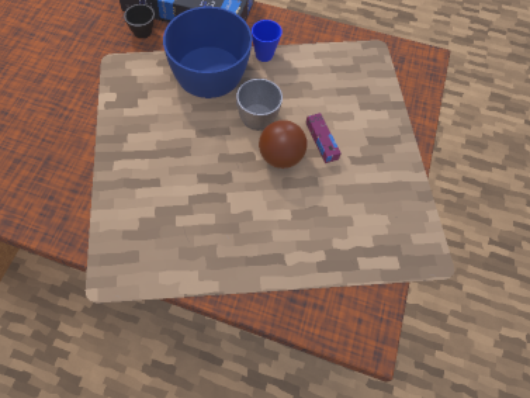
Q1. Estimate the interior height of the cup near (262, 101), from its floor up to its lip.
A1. 4.8 centimetres.

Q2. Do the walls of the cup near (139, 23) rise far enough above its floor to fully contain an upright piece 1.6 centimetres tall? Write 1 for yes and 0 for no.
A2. 1

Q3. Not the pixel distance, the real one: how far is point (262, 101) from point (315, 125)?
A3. 9.0 centimetres.

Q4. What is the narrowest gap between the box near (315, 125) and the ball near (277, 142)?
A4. 2.5 centimetres.

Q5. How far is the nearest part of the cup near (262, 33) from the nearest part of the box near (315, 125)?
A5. 12.4 centimetres.

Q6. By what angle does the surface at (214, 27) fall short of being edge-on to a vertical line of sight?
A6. 10 deg.

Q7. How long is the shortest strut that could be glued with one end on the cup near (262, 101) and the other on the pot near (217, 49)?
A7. 1.9 centimetres.

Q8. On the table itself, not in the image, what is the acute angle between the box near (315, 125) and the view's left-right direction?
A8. 70 deg.

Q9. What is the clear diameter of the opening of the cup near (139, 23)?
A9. 4.4 centimetres.

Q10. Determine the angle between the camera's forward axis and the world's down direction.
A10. 26 deg.

